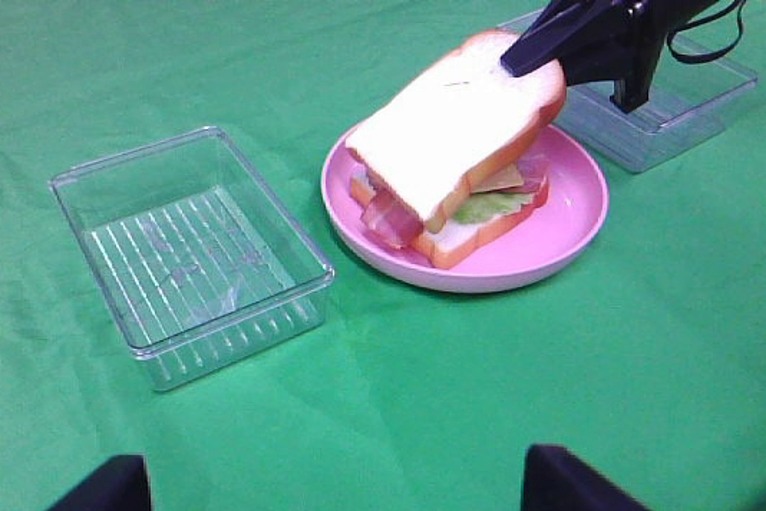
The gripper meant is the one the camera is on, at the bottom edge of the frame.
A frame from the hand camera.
Question: Report the bread seen at (x=466, y=118)'s offset above or below the gripper's aim line in the gripper frame.
Answer: Up: 26 mm.

Question: Within 40 mm, is the end effector aimed at the sandwich? (yes/no)
Answer: No.

Question: Fingertips: closer than 1000 mm to the plate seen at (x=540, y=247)? (yes/no)
Answer: Yes.

Question: am i left of the bread seen at (x=466, y=118)
(yes/no)
Answer: Yes.

